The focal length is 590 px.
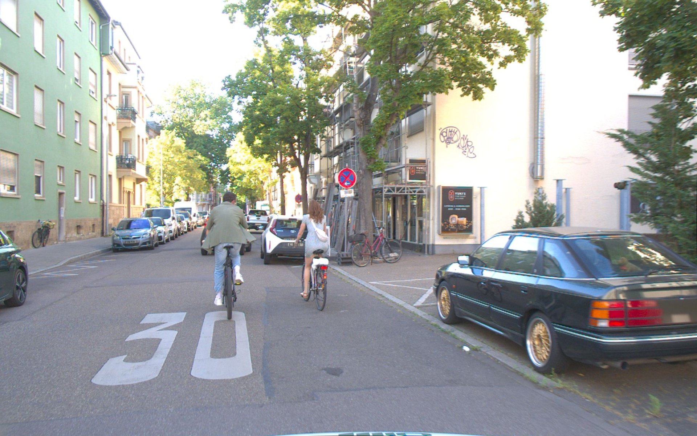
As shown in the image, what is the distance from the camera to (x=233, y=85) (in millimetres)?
33896

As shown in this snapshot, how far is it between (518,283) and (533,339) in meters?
0.63

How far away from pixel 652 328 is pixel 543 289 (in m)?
1.10

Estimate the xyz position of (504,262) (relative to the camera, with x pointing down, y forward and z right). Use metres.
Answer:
(0.55, 7.15, 1.83)

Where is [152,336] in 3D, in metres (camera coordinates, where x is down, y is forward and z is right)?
(1.46, 7.30, -2.51)

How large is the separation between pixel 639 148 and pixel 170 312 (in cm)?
795

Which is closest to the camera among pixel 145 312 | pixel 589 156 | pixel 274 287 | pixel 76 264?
pixel 145 312

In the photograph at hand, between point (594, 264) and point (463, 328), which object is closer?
point (594, 264)

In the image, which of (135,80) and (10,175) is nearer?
(10,175)

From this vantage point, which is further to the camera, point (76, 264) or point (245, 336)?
point (76, 264)

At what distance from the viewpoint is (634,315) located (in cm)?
505

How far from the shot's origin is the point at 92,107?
34.4m

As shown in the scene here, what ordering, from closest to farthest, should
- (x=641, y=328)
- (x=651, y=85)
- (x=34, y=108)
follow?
(x=641, y=328) → (x=651, y=85) → (x=34, y=108)

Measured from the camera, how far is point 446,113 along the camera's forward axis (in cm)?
2041

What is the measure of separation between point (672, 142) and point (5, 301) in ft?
37.7

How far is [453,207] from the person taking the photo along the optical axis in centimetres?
2019

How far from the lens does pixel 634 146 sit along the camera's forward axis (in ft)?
31.9

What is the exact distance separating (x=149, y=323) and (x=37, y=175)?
2007 centimetres

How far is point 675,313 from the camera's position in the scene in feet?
17.0

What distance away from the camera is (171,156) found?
7607cm

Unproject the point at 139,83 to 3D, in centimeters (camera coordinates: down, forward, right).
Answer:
(-963, 4517, -1651)

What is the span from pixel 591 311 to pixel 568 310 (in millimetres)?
253

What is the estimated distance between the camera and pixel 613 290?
5.13 m
